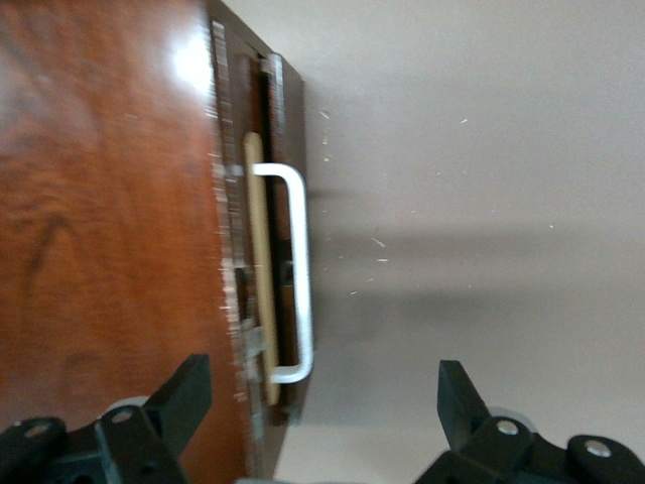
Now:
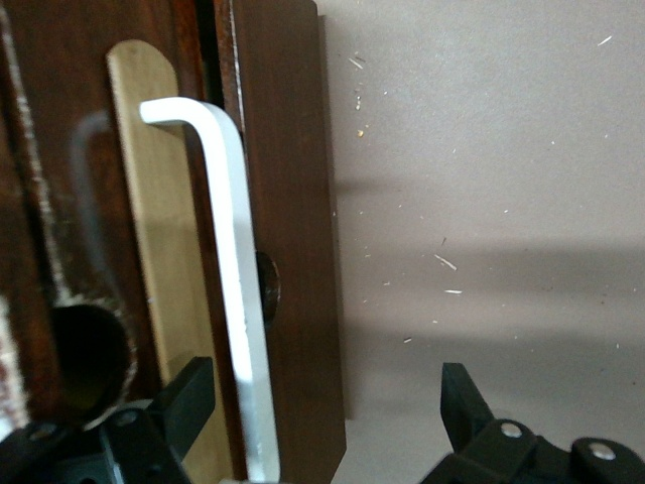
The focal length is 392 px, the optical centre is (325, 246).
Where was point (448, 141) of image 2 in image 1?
[381, 168]
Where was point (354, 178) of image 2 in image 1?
[320, 189]
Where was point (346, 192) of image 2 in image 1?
[314, 197]
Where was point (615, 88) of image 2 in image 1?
[468, 146]
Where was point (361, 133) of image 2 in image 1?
[326, 160]
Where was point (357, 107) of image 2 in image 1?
[324, 143]
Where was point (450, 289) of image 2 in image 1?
[380, 259]
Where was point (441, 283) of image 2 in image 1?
[375, 255]
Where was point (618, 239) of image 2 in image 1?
[470, 227]
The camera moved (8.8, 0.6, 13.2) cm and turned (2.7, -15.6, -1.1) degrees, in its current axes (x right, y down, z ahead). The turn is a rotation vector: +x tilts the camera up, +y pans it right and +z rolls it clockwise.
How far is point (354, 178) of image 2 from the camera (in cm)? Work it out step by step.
Same point in image 1: (320, 189)
Lens distortion: small
With the camera's turn undone = (320, 189) rotated by (-2.7, 15.6, 1.1) degrees = (430, 207)
Shift in x = 430 − 354 = 76 px
Pixels from centre = 430 − 325 = 105 px
Depth = (focal length × move right − pixels from centre × move ahead) ÷ shift = (392 × 8.8 − 105 × 13.2) ÷ 76 = (3449.6 − 1386) ÷ 76 = 2063.6 ÷ 76 = 27.2 cm
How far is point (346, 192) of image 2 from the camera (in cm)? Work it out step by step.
Same point in image 1: (314, 197)
Lens distortion: small
With the camera's turn undone = (314, 197) rotated by (-2.7, 15.6, 1.1) degrees = (423, 215)
Shift in x = 423 − 346 = 77 px
Pixels from centre = 423 − 325 = 98 px
Depth = (focal length × move right − pixels from centre × move ahead) ÷ shift = (392 × 8.8 − 98 × 13.2) ÷ 77 = (3449.6 − 1293.6) ÷ 77 = 2156 ÷ 77 = 28.0 cm
